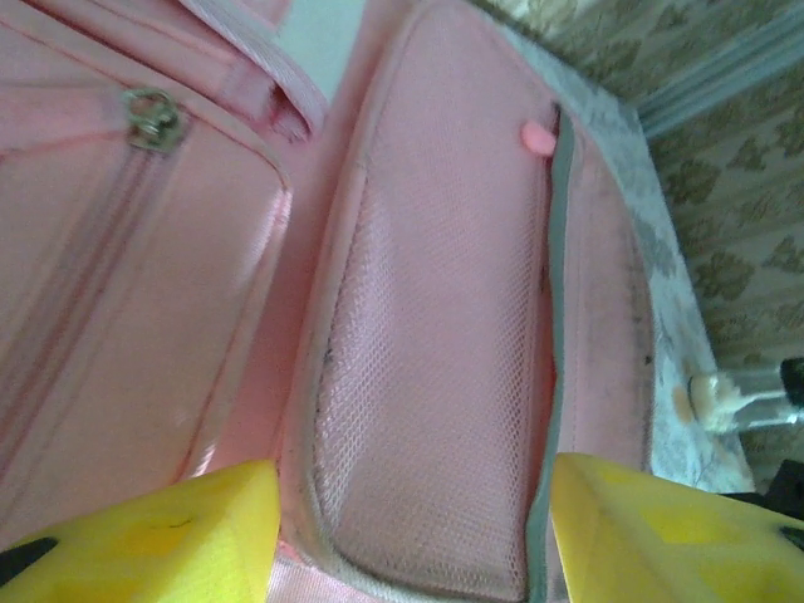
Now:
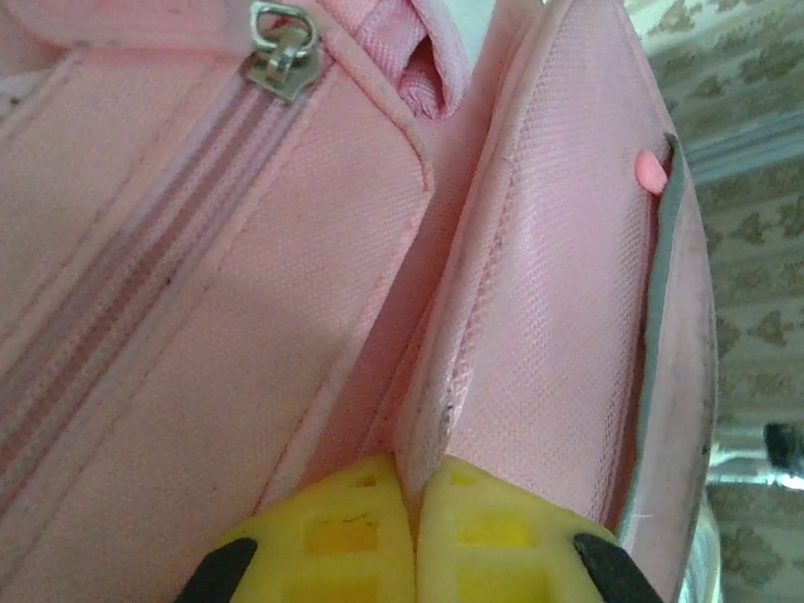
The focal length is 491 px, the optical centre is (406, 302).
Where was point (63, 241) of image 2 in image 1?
out of view
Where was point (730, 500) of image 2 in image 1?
[770, 443]
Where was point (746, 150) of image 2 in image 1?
[730, 73]
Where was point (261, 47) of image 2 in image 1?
moved
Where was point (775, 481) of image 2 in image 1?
[798, 419]
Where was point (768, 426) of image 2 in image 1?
[784, 362]
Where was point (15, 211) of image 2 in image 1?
out of view
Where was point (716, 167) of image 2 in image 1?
[701, 98]
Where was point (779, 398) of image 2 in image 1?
out of view
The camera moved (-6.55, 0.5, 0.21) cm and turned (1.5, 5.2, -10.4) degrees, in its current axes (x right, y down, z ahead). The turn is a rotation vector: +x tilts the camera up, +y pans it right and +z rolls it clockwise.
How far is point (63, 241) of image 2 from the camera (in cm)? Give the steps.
Same point in image 1: out of view, so can't triangulate
Estimated depth ~ 6.3 cm
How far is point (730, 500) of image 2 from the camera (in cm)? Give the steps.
Same point in image 1: (770, 443)
Lens distortion: small
Corrected for the turn = (770, 443) rotated by (-1.5, -5.2, 10.4) degrees = (678, 505)
Shift in x = 678 - 730 = -52 px
Pixels from centre = 678 - 406 = 272 px
Depth = (focal length * move right - pixels from centre * move ahead) / shift = (491 * (-6.55) - 272 * 0.21) / (-52) = (-3216.05 - 57.12) / (-52) = -3273.17 / (-52) = 62.9 cm
